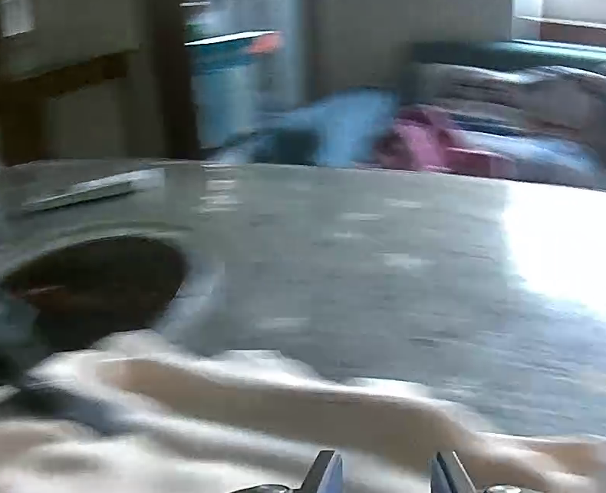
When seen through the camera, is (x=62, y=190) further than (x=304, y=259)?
Yes

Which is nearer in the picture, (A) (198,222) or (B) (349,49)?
(A) (198,222)

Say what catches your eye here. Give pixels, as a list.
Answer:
- garment (170, 456)

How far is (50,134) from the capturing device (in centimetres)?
275.6

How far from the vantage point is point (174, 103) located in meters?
2.572

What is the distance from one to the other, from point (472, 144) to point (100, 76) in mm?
1781

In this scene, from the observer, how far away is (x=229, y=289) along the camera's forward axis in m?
0.432

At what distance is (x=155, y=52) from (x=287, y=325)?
233.0 centimetres

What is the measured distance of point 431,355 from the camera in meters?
0.327

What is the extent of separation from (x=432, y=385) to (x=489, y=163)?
122.3 cm

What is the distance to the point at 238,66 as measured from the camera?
3.374 meters

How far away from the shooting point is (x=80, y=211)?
2.158 feet

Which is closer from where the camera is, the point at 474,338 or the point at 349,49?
the point at 474,338

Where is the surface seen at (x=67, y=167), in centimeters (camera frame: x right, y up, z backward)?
(-39.2, 13.9, -88.8)

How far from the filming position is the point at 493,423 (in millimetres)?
265

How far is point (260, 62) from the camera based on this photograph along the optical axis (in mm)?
3621

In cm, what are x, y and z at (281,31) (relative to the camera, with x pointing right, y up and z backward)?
(-20.0, 161.5, -407.0)

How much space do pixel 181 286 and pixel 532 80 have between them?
5.016 ft
